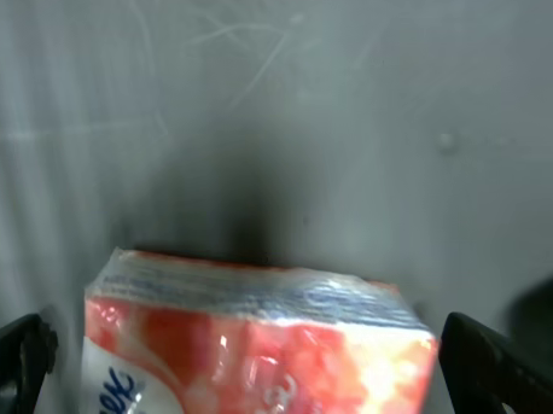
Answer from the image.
how far left or right do the fingers have to go to be in line with the packet located at 219,337
I need it in mm.
Answer: left: 5
Report the depth value at the packet located at 219,337. I need it in mm. Number only.
Answer: 87
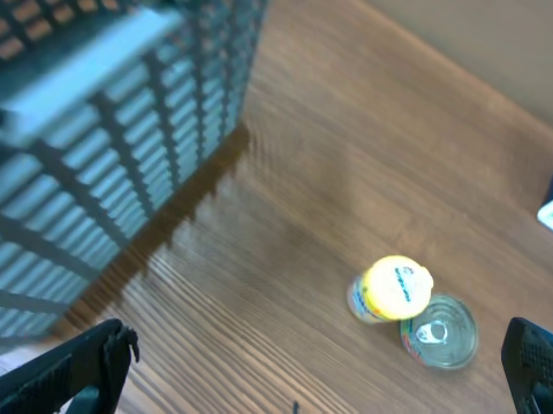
how far left or right do the fingers have to go to be in line with the basket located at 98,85
I need it in mm.
Answer: left: 87
Report the depth value at the basket. I need it in mm. Number only.
Answer: 148
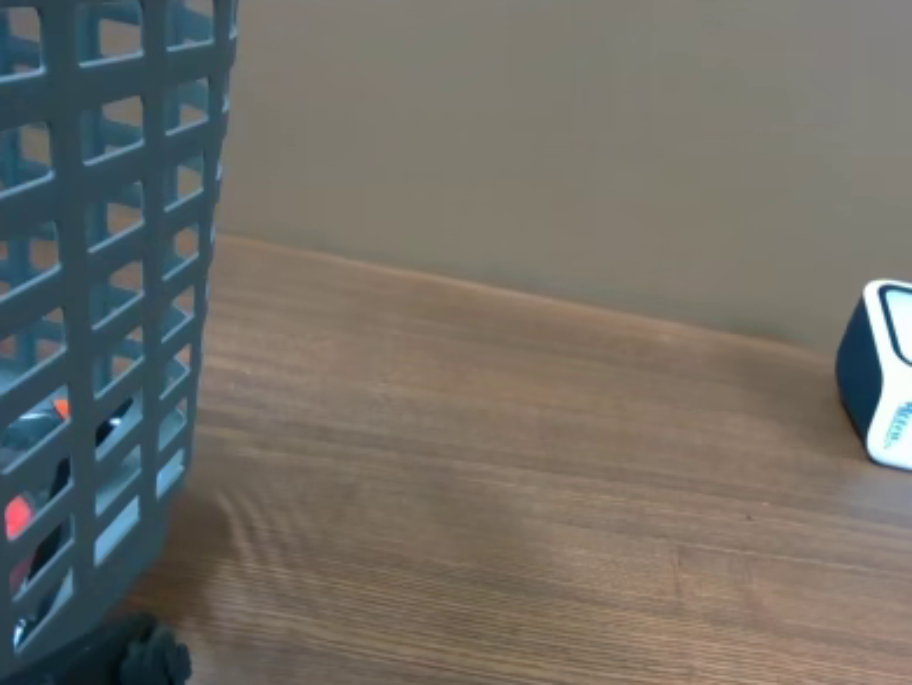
how far left or right do the fingers have to go to be in line with the basket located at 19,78
I need it in mm.
Answer: left: 108
Report the depth value at the basket. I need it in mm. Number only.
Answer: 152
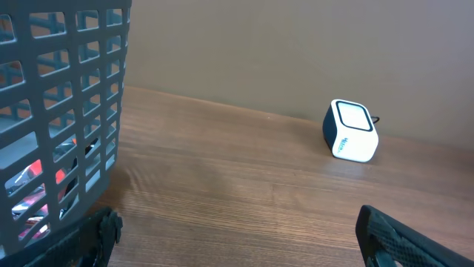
how far left or right do the fingers have to go to be in line with the basket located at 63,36
I need it in mm.
Answer: left: 112
Report the depth value at the basket. I need it in mm. Number only.
Answer: 153
